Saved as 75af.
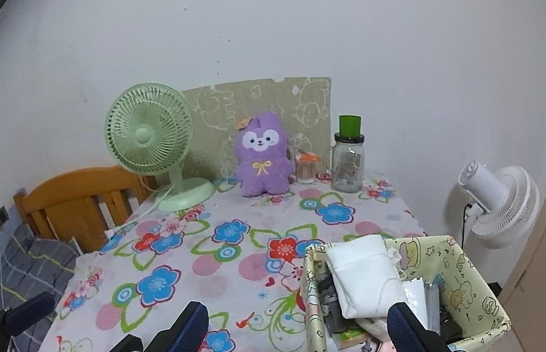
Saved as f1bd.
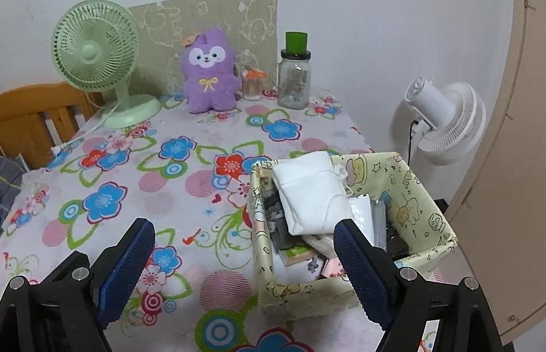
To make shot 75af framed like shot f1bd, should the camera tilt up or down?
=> down
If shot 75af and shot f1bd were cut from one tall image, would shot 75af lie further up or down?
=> up
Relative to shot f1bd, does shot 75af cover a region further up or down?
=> up
